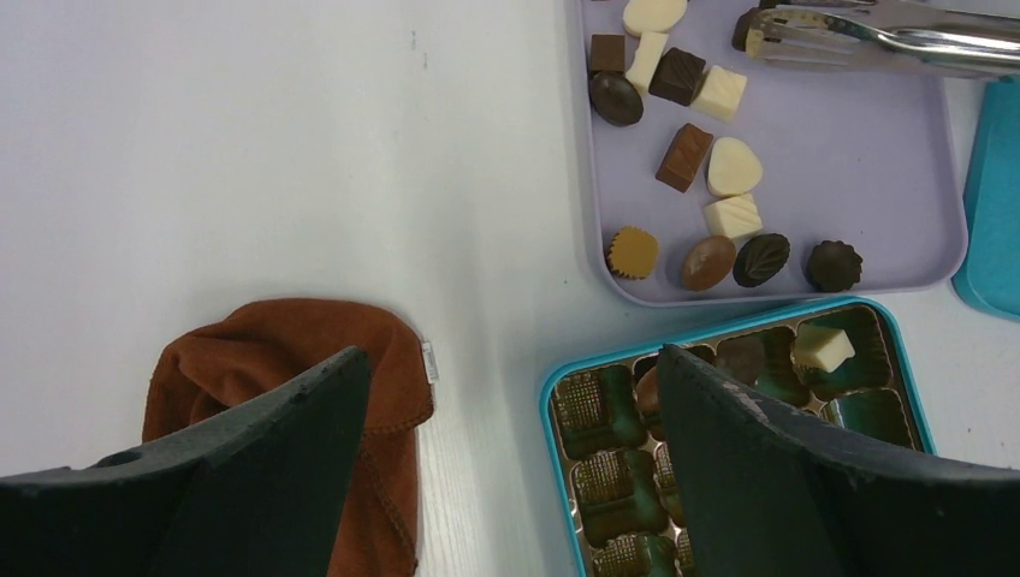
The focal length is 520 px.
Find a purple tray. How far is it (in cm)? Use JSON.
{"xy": [844, 132], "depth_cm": 32.1}
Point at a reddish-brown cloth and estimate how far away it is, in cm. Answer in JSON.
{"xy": [245, 354], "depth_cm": 27.8}
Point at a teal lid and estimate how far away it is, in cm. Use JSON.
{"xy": [986, 281], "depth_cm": 31.1}
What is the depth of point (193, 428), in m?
0.09
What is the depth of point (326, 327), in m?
0.30
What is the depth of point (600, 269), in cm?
31.2
